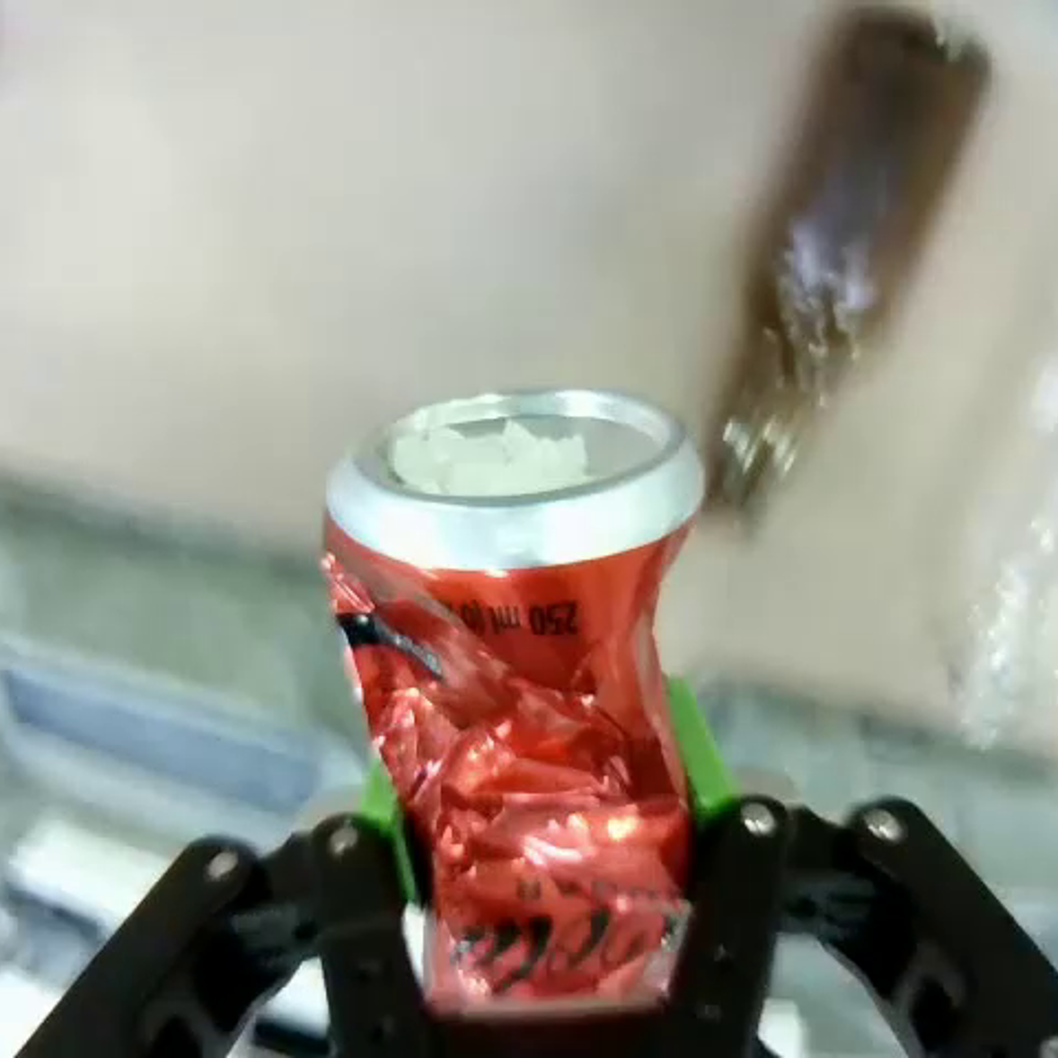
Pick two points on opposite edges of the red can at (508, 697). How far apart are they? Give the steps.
True size ≈ 4.3 cm
Edges: (362, 697), (664, 697)
Size in pixels = 664 - 362 = 302 px
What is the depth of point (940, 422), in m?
0.28
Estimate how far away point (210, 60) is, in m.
0.24
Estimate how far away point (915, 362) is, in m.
0.27
